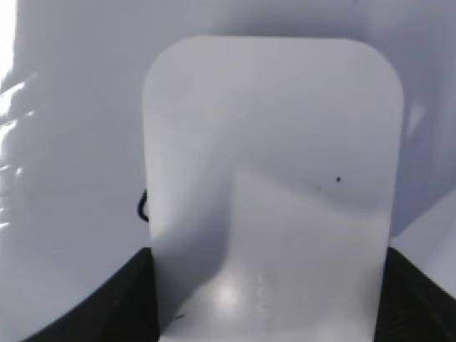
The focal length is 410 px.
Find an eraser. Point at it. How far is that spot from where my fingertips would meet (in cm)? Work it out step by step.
Where the fingertips would meet: pixel (265, 271), depth ≈ 12.1 cm
Eraser: pixel (272, 210), depth ≈ 10.3 cm
Forward = object depth - fingertip depth = 10.3 - 12.1 = -1.8 cm
Right of the fingertips ≈ 0.2 cm
Down from the fingertips ≈ -1.9 cm
Straight-line distance = √(forward² + right² + down²) = √((-1.8)² + 0.2² + (-1.9)²) = 2.6 cm
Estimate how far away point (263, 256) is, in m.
0.107
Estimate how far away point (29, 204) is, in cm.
14.7
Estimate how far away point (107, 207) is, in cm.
14.5
